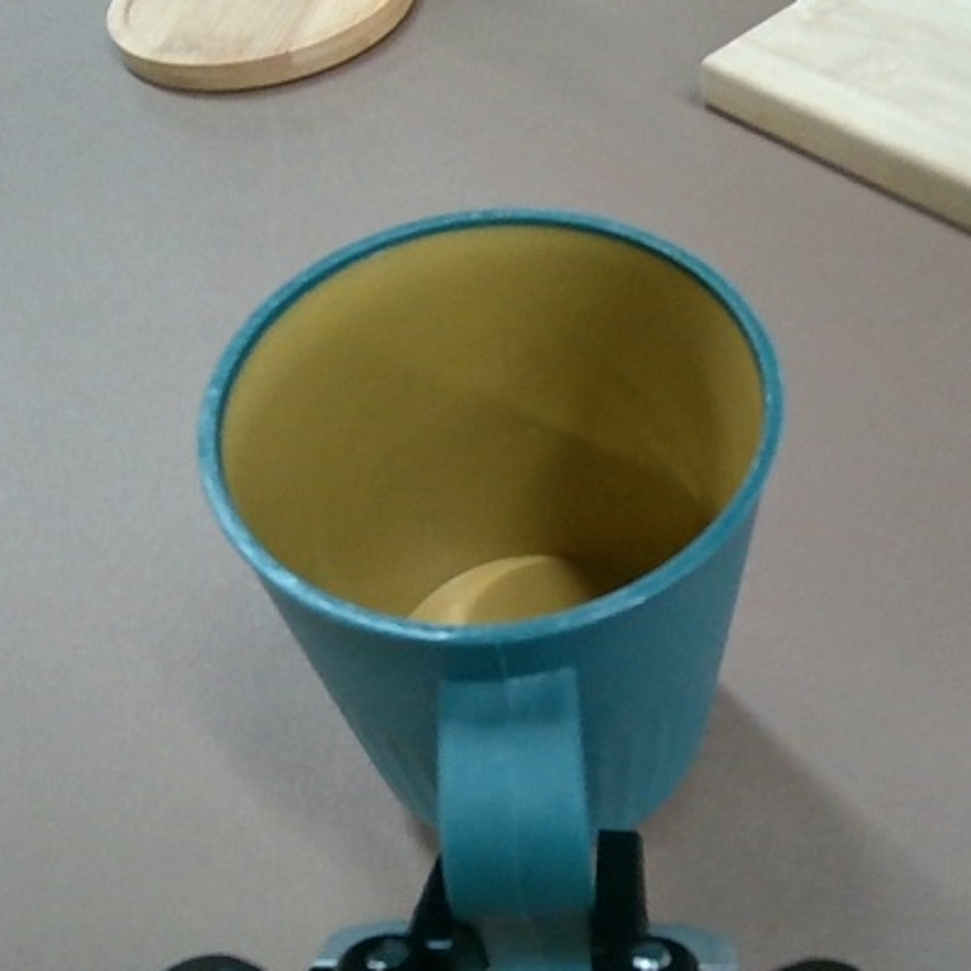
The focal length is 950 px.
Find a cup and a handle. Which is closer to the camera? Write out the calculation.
Cup: pixel (490, 434), depth ≈ 19.0 cm
Handle: pixel (519, 830), depth ≈ 11.3 cm
Depths: 11.3 < 19.0
Closer to the camera: handle
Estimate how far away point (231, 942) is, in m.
0.200
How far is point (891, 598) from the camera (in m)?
0.233
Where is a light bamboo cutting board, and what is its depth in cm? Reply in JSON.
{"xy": [920, 79], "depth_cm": 32.8}
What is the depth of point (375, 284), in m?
0.155
